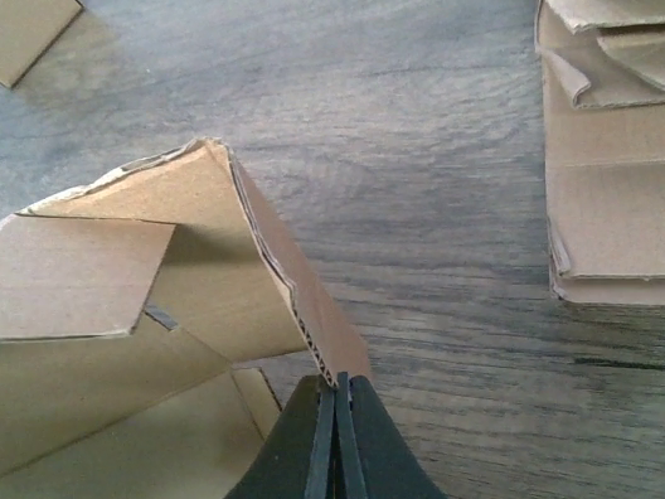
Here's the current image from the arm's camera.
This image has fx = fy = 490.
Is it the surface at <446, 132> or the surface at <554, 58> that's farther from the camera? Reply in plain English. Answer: The surface at <446, 132> is further away.
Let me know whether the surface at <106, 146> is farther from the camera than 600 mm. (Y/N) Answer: N.
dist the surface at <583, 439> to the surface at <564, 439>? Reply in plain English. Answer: Just about 5 mm.
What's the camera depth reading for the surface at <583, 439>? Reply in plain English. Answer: Maybe 149 mm.
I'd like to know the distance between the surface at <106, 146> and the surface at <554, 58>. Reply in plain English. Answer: Just about 291 mm.
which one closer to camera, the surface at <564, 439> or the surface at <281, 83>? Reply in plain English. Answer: Going with the surface at <564, 439>.
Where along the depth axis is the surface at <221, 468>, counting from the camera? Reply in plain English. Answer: 185 mm from the camera.
